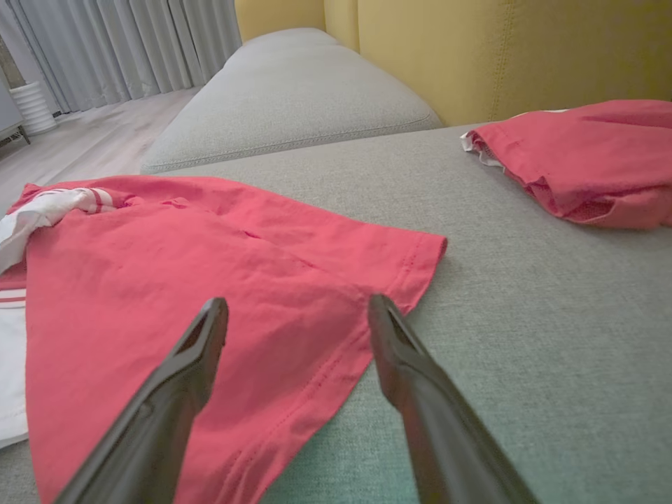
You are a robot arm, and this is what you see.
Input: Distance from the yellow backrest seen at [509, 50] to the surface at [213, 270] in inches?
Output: 21.0 inches.
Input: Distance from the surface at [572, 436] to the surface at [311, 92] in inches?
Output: 27.3 inches.
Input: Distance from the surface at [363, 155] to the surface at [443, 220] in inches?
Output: 5.8 inches.
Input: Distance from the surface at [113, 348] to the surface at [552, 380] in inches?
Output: 7.9 inches.
